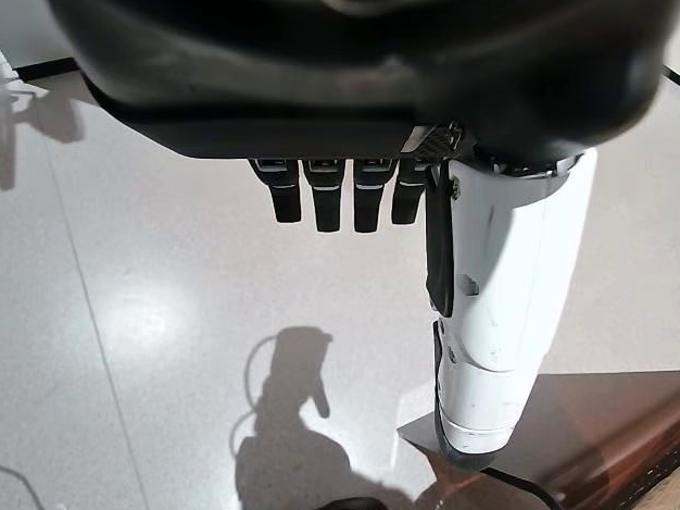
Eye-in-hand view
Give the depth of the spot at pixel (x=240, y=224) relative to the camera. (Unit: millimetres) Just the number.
748
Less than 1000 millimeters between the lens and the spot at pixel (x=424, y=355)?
yes
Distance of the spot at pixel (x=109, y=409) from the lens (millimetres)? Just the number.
587
